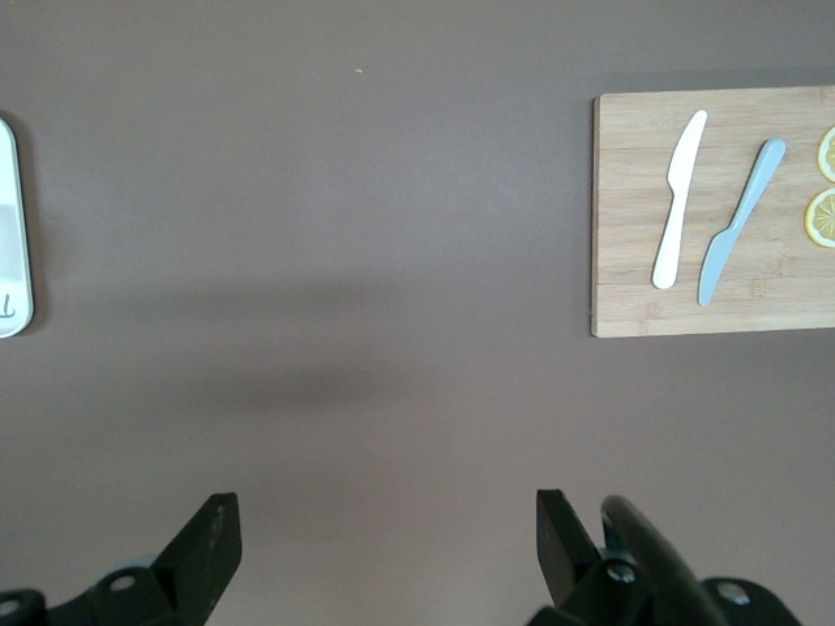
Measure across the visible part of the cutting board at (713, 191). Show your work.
Physical size ≈ 23.8 cm
Edge pixels: (713, 90), (713, 331)
Apparent size = 331 − 90 = 241 px
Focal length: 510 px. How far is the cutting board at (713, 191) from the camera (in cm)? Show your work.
Depth = focal length × physical size / apparent size = 510 × 23.8 / 241 = 50.4 cm
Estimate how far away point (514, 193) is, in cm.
50.5
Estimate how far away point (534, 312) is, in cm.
52.5
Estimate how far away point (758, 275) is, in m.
0.512
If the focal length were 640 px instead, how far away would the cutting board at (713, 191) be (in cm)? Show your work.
Depth = focal length × physical size / apparent size = 640 × 23.8 / 241 = 63.2 cm
